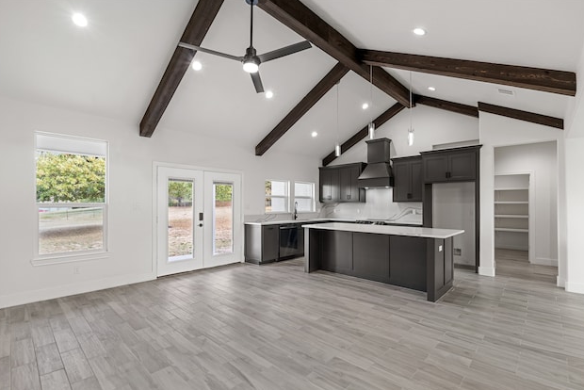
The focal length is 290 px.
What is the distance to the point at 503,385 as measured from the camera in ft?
7.01

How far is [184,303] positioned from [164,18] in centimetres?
365

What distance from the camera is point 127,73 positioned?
13.4ft

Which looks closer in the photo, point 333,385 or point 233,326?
point 333,385

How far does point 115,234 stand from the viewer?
4768mm

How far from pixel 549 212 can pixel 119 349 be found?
8.38 m

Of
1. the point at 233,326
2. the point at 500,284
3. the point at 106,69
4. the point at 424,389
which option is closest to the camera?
the point at 424,389

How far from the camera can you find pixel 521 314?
11.4ft

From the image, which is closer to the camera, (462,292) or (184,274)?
(462,292)

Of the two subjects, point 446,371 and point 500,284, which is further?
point 500,284

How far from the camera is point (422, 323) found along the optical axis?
3.21m

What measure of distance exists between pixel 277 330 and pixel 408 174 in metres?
5.09

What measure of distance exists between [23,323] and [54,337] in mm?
706

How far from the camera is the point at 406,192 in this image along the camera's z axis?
6.76 m

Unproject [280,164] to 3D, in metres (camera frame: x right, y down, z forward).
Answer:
(-0.31, -0.81, 7.60)

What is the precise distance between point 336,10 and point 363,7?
43 centimetres

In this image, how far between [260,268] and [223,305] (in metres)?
2.22

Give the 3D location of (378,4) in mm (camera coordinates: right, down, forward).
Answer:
(861, -1904, 2852)

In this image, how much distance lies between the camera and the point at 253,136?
655cm

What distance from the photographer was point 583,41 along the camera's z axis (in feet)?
8.00

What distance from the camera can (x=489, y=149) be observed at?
5359 mm

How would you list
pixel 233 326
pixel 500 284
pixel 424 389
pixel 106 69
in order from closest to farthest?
pixel 424 389 → pixel 233 326 → pixel 106 69 → pixel 500 284

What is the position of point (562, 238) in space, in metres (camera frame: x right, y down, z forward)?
(4.40, 0.71, 4.59)
